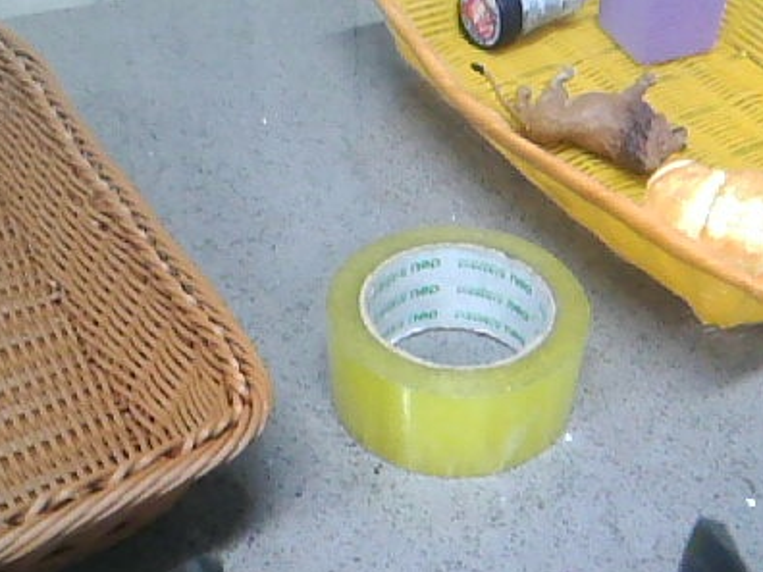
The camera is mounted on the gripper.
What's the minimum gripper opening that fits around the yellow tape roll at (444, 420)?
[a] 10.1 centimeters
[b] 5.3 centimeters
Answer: a
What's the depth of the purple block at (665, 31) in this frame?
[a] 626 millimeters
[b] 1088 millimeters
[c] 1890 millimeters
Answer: a
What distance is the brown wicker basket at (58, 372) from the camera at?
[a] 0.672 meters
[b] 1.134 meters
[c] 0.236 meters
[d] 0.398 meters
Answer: d
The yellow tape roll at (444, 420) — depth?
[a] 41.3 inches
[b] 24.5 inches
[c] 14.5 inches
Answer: c
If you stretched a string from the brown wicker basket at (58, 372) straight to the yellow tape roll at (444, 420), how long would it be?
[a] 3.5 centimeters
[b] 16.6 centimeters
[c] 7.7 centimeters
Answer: b
